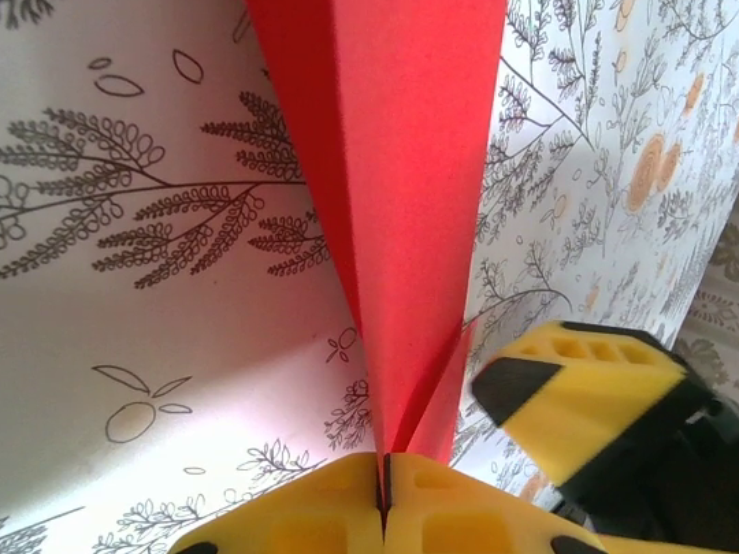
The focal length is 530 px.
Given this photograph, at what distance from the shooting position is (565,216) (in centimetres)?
20.3

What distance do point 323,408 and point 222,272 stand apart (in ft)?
0.17

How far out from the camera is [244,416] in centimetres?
11.1

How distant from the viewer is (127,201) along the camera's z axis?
0.250ft

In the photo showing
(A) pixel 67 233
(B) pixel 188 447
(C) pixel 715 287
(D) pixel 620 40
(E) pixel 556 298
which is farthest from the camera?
(C) pixel 715 287

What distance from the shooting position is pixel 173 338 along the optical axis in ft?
0.30

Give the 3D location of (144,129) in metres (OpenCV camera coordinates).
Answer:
(-0.031, -0.021, 0.074)

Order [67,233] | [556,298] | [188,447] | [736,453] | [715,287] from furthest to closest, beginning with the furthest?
[715,287], [556,298], [736,453], [188,447], [67,233]

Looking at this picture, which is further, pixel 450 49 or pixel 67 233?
pixel 450 49

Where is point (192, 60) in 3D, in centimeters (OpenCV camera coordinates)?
(-2.5, -3.1, 7.6)

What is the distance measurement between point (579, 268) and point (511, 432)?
10.0 centimetres

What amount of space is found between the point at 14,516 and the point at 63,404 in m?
0.02

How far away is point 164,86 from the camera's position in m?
0.07

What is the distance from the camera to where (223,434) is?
108mm

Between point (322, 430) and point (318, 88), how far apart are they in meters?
0.09

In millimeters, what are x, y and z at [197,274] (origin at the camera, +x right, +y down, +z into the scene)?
(-29, 0, 89)

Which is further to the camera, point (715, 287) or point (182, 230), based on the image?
point (715, 287)

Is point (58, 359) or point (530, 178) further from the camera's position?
point (530, 178)

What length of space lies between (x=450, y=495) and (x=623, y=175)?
20.6 cm

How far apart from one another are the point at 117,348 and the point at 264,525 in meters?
0.04

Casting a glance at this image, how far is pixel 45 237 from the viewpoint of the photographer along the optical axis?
0.07 meters

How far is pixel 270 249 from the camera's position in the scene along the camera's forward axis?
3.91 inches

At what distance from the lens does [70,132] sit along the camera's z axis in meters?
0.07
